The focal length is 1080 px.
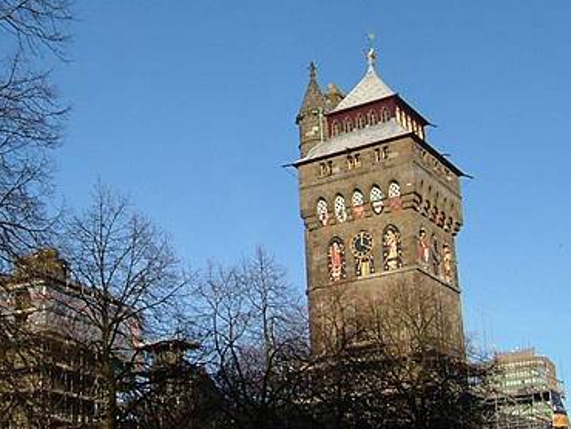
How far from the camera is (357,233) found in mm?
78128

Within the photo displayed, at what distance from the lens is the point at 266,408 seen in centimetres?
2712

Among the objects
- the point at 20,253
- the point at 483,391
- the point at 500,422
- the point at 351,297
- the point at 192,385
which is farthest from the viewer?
the point at 351,297

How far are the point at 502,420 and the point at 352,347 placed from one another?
29.6m

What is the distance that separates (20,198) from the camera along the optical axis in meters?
17.9

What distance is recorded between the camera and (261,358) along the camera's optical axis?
3288 cm

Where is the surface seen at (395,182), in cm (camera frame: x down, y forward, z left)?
(-225, 7737, -784)

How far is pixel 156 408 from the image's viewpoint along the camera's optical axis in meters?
26.6

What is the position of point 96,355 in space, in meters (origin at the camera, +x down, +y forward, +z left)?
(3.38, 25.68, 4.52)

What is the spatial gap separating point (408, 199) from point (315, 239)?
7937 mm

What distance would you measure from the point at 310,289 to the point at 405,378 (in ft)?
133

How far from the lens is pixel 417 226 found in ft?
250

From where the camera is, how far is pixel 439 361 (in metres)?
40.0

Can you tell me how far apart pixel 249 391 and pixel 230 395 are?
2.03m

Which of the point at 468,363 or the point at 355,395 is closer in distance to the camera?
the point at 355,395

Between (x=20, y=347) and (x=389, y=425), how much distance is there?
16.7 meters

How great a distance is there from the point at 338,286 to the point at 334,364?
140ft

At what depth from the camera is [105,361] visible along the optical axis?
84.1ft

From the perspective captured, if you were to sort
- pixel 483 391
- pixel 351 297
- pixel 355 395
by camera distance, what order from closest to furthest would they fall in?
pixel 355 395, pixel 483 391, pixel 351 297

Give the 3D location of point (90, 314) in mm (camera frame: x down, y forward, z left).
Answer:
(2595, 27931, 5084)

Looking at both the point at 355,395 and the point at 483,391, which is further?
the point at 483,391

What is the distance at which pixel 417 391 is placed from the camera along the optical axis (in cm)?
3476

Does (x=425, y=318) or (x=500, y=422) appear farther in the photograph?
(x=500, y=422)
